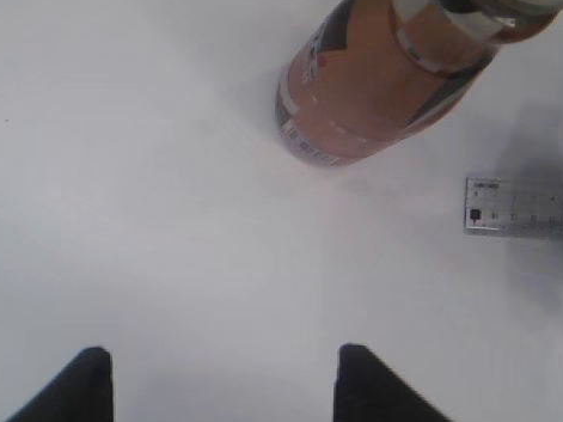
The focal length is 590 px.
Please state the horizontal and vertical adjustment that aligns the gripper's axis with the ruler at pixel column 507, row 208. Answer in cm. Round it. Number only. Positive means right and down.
+14, +2
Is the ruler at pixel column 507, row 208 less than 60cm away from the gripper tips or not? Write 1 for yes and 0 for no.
1
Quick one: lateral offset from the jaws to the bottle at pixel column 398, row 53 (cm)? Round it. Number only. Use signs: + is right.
+5
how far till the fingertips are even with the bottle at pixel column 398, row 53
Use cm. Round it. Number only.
9
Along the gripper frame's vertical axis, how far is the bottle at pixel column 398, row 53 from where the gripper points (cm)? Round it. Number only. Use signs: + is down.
-6
